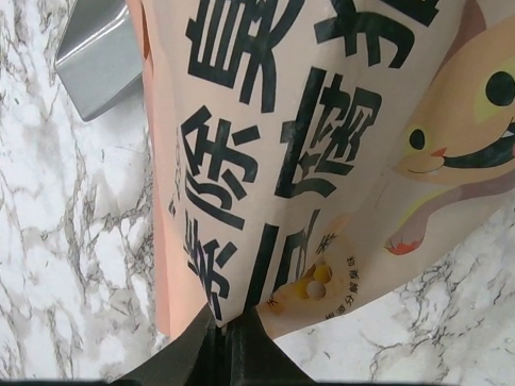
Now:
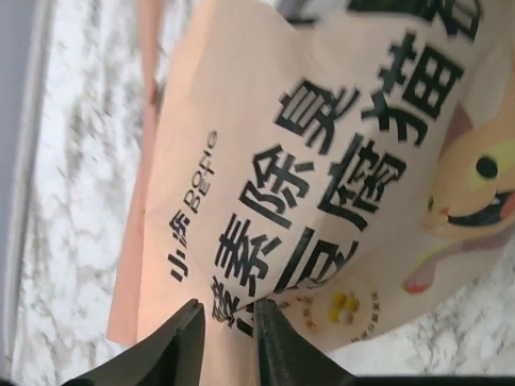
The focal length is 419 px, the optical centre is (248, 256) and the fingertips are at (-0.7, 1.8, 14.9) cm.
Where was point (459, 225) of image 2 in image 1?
[458, 168]
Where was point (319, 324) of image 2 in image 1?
[283, 302]
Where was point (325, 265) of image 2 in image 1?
[298, 260]
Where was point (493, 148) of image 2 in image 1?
[511, 61]
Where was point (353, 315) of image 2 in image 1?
[326, 286]
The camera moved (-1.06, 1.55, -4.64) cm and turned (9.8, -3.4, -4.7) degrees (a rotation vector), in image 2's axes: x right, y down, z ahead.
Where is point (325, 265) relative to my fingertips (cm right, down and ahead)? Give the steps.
In image 1: (298, 260)
Lens distortion: small
Without the rotation = (298, 260) rotated by (-9.8, 3.4, 4.7) degrees = (321, 338)
Disparity in y = 338 - 265 = 73 px
Pixels from centre = 338 - 256 = 82 px
Depth = (focal length * move down - pixels from centre * move ahead) / disparity = (419 * 1.55 - 82 * (-4.64)) / 73 = (649.45 - (-380.48)) / 73 = 1029.93 / 73 = 14.1 cm
Right of the camera = (x - centre x) * depth / focal length = (325 - 248) * 14.1 / 419 = 2.6 cm
Down from the camera = (y - centre y) * depth / focal length = (265 - 256) * 14.1 / 419 = 0.3 cm
From the fingertips = (right, down, depth) - fingertips = (2.6, 0.3, 14.1) - (-0.7, 1.8, 14.9) = (3.3, -1.5, -0.8) cm
Between the fingers? maybe
